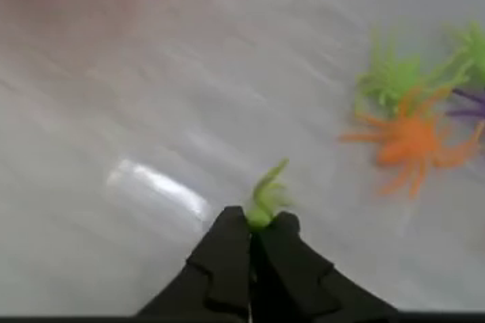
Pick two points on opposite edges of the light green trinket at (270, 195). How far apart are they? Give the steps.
Real size ≈ 1.0 cm
Endpoints: (257, 182), (283, 208)
Apparent size = sqrt((283 - 257)^2 + (208 - 182)^2) = 37 px
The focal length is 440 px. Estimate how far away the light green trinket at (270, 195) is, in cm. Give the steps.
Depth = focal length * real size / apparent size = 440 * 1.0 / 37 = 11.9 cm
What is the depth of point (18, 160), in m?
0.123
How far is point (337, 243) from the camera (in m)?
0.121
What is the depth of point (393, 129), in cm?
13.1
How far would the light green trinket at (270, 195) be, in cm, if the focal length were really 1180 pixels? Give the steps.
Depth = focal length * real size / apparent size = 1180 * 1.0 / 37 = 31.9 cm
